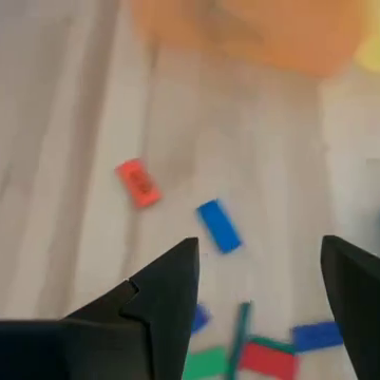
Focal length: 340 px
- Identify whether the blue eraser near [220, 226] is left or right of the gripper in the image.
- left
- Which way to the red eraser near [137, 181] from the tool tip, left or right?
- left
